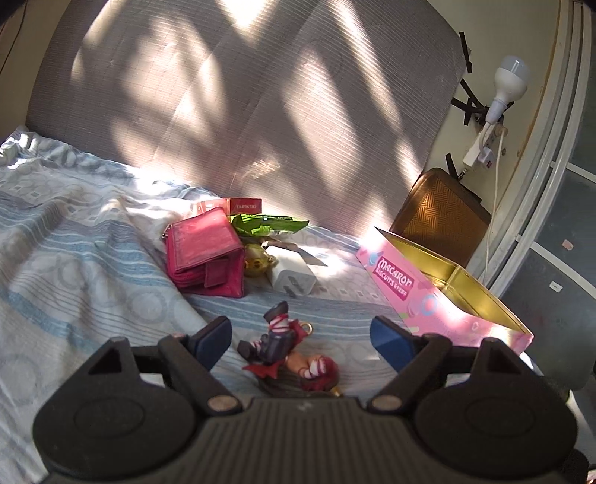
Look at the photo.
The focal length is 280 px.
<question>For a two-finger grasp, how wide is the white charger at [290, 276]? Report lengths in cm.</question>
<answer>5.4</answer>
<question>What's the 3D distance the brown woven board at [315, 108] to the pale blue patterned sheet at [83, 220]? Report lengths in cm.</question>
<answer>38.9</answer>
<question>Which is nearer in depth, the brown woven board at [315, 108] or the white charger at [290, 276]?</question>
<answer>white charger</answer>
